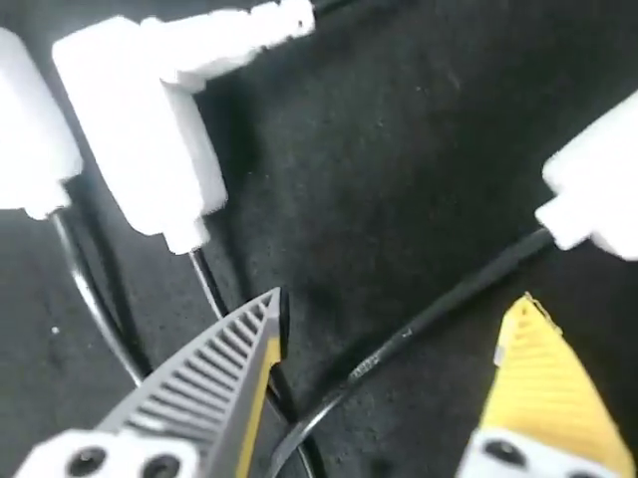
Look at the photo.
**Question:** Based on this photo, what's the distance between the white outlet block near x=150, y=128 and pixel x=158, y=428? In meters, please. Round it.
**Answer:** 0.07

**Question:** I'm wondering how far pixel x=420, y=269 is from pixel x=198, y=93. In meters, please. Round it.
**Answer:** 0.08

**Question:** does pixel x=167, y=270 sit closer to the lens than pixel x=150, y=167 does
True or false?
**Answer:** false

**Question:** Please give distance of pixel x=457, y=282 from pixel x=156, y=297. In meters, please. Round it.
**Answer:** 0.09

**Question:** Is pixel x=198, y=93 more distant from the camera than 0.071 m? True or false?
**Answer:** true

